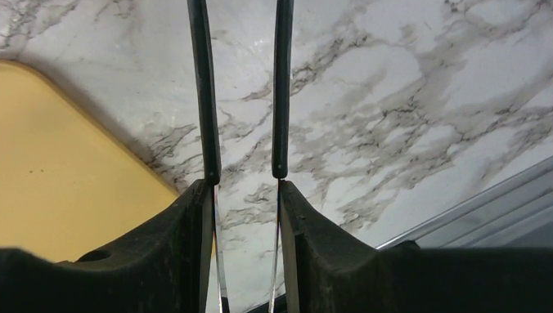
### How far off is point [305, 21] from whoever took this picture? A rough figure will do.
About 24 cm

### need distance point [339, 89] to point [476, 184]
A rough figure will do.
About 19 cm

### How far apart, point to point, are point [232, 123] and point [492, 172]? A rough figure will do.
About 26 cm

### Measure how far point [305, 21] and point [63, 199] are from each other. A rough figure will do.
About 22 cm

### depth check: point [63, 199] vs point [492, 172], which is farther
Point [492, 172]

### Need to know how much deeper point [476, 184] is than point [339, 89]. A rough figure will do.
About 9 cm

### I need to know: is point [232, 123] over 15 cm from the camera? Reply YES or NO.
YES

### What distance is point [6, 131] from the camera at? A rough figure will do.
About 22 cm

